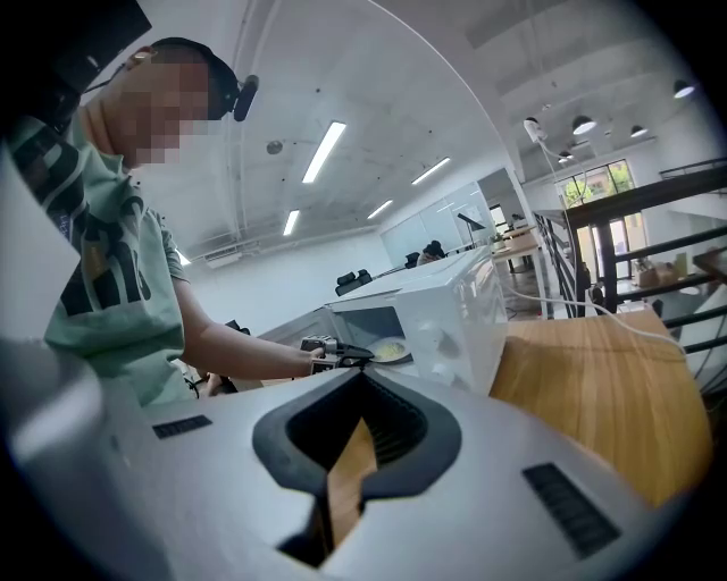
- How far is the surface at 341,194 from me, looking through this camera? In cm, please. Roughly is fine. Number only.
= 501
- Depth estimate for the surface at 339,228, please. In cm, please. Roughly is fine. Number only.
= 587
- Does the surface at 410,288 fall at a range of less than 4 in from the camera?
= nope
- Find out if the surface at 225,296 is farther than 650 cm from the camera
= nope
